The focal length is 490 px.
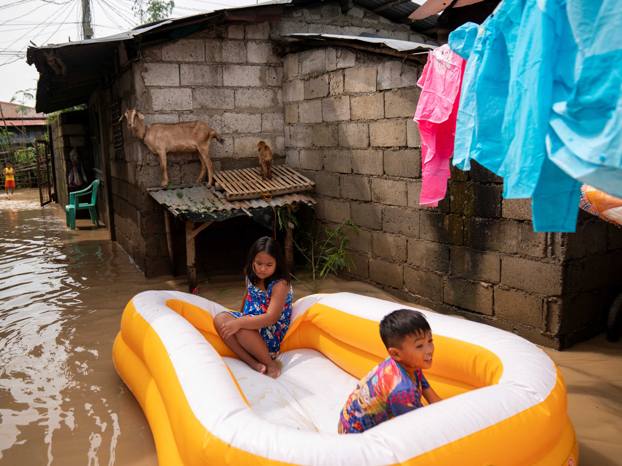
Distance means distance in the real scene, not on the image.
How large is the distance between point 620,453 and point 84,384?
3.53m

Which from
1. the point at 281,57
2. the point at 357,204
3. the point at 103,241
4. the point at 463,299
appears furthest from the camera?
the point at 103,241

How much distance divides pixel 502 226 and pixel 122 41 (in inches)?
185

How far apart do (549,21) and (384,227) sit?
12.0ft

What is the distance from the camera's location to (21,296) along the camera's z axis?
601 centimetres

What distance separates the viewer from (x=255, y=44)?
6.57 meters

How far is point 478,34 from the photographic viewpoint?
8.04 ft

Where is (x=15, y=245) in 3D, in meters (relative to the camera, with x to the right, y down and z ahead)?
(-5.47, 0.24, 9.18)

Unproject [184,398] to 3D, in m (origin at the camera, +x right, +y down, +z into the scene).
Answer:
(-0.60, 0.78, 2.33)

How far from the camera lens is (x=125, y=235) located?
27.2 feet

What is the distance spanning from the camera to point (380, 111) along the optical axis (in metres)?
5.13

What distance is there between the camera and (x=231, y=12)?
236 inches

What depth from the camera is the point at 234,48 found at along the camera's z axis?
6.49m

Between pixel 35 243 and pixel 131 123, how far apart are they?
15.9 feet

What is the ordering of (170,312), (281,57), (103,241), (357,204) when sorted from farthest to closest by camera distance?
(103,241) > (281,57) > (357,204) > (170,312)

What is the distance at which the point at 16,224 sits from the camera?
11.6 metres

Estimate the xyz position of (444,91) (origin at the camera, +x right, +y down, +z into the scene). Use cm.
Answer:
(92, -97, 335)

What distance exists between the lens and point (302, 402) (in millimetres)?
3005

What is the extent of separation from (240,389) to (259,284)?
3.41 ft

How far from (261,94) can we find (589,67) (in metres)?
5.58

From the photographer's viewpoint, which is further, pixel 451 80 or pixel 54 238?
pixel 54 238

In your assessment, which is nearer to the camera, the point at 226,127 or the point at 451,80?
the point at 451,80

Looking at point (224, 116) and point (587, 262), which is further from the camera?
point (224, 116)
